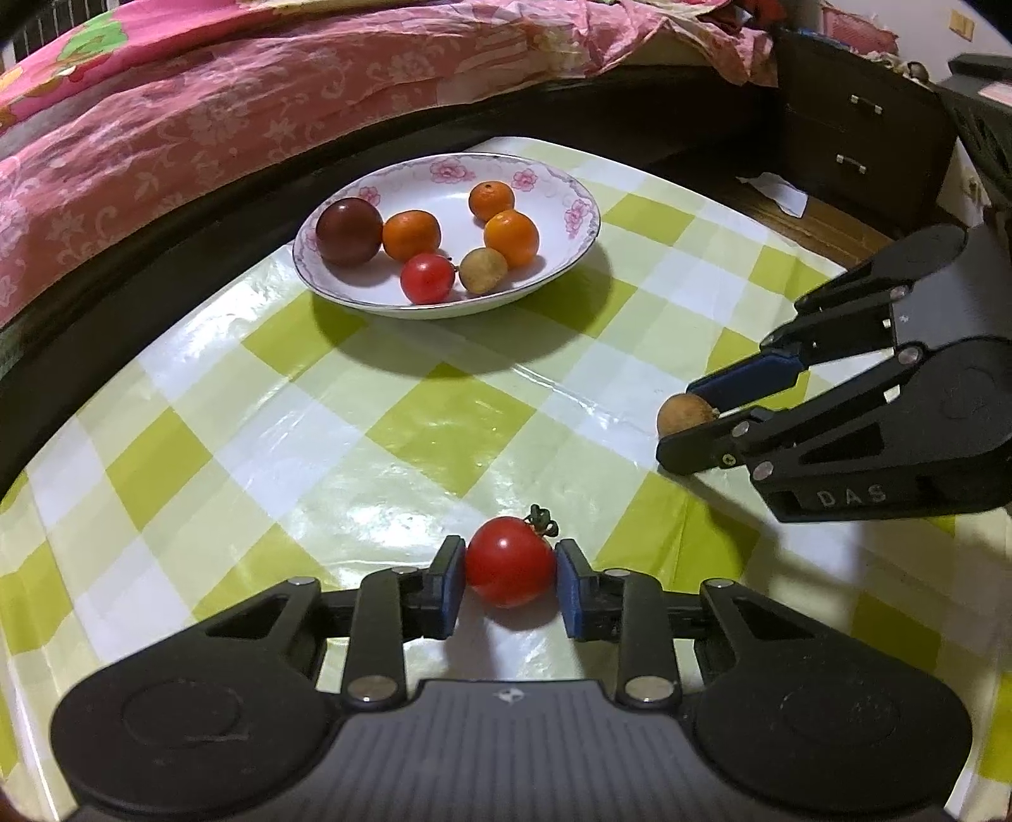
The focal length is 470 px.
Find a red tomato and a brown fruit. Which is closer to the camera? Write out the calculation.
Red tomato: at (427, 275), depth ≈ 23.0 cm
Brown fruit: at (683, 412), depth ≈ 18.5 cm
Depths: 18.5 < 23.0
Answer: brown fruit
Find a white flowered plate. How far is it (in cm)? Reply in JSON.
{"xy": [437, 184], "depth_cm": 31.2}
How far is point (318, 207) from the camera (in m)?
0.272
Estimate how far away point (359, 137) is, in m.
0.300
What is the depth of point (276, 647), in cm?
6.6
